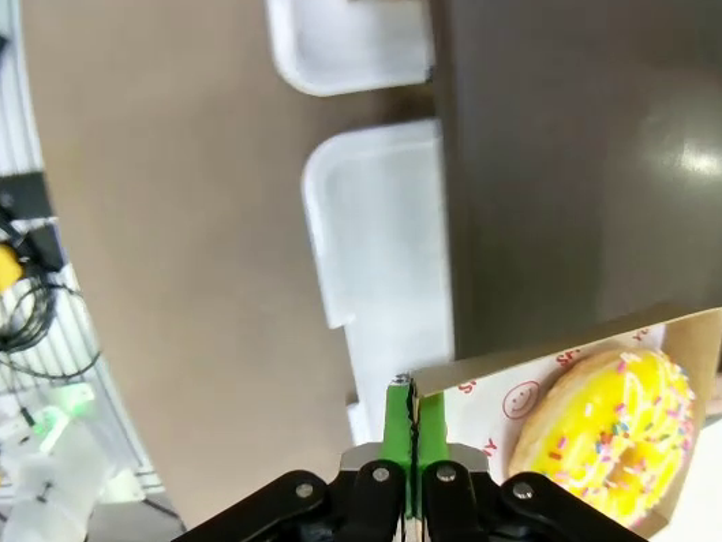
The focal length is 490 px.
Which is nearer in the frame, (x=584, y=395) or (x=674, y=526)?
(x=584, y=395)

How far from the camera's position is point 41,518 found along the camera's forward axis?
475mm

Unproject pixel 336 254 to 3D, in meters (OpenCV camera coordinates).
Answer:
(-0.023, -0.016, 0.469)

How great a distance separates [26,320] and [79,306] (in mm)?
92

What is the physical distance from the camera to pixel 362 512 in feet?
0.30

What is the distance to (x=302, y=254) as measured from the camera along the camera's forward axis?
1.566 feet

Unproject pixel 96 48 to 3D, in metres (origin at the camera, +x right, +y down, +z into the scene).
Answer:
(-0.246, -0.204, 0.379)

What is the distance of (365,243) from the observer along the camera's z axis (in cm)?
47.3

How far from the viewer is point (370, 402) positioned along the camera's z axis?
0.53 metres

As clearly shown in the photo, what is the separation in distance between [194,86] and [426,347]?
35.2 cm

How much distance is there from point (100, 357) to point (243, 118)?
0.43m

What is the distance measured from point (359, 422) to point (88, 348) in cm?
40.5

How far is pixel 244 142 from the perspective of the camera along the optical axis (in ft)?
1.42

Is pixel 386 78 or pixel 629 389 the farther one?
pixel 386 78

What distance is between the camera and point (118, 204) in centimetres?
43.4

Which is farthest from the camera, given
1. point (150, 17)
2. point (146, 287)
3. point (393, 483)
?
point (146, 287)

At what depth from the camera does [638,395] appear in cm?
15.6
